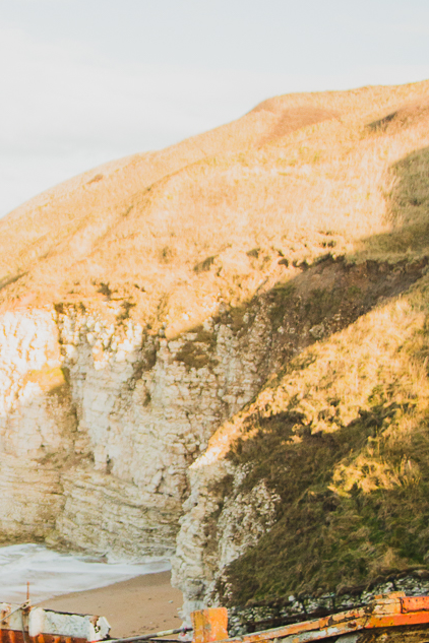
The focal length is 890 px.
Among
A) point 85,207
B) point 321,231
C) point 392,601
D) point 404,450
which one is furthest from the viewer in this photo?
point 85,207

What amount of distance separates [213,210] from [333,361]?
62.5 ft

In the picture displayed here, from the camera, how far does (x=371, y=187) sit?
138 ft

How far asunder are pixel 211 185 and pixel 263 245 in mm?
10635

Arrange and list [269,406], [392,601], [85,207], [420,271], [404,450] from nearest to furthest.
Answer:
[392,601], [404,450], [269,406], [420,271], [85,207]

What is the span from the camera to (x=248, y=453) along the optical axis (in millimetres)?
23550

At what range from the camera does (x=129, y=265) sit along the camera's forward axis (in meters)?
37.6

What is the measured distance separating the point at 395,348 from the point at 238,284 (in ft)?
36.1

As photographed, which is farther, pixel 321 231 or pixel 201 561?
pixel 321 231

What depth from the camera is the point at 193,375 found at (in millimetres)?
31431

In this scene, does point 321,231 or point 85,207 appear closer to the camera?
point 321,231

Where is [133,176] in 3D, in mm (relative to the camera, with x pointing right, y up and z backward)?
(-5702, 10109, -62395)

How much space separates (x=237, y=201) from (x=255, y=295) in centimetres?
1095

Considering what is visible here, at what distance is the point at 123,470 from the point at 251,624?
1520cm

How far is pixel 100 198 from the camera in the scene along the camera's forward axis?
5972 centimetres

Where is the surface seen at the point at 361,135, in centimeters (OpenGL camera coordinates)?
(864, 1107, -5501)

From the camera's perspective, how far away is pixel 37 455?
3507cm

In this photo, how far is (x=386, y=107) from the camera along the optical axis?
60901 millimetres

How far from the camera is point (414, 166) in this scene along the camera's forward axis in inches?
1740

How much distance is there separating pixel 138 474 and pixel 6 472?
6.81m

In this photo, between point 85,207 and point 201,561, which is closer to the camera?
point 201,561

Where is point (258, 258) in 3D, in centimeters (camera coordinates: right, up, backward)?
(166, 243, -3518)

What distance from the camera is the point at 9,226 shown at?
64.2 meters
